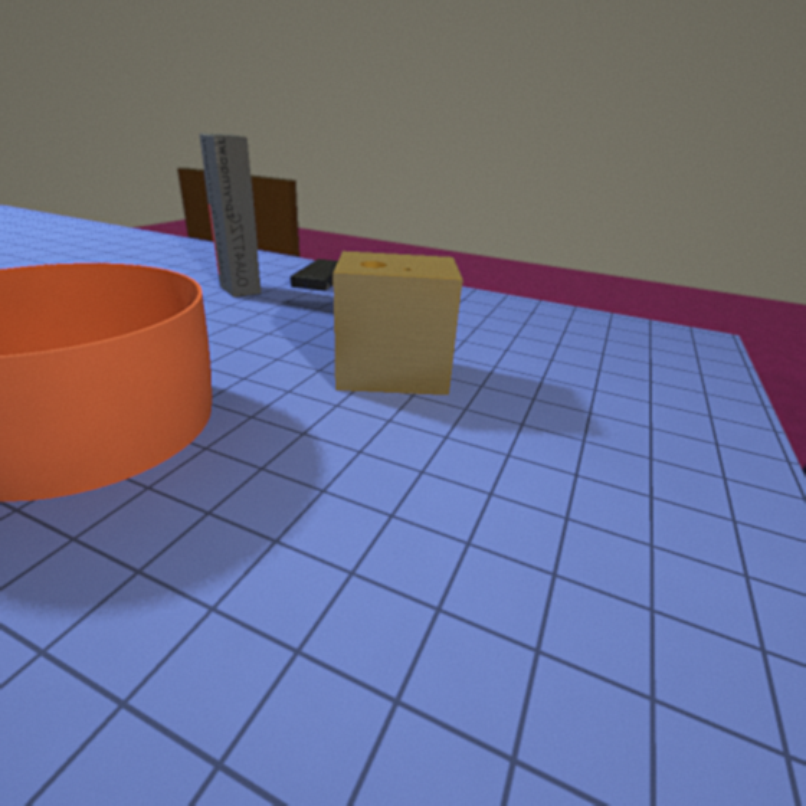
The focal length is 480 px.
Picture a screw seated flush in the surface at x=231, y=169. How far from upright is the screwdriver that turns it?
90 deg
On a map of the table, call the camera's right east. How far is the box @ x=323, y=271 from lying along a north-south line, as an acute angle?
10 deg
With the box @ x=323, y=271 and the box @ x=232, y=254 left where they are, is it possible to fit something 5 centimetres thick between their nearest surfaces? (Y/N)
N
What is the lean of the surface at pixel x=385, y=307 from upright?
0 deg
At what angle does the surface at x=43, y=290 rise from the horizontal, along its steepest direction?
89 deg
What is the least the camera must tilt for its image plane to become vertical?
30 deg
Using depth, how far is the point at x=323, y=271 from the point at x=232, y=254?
8 centimetres
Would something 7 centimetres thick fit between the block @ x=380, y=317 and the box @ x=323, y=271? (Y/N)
Y
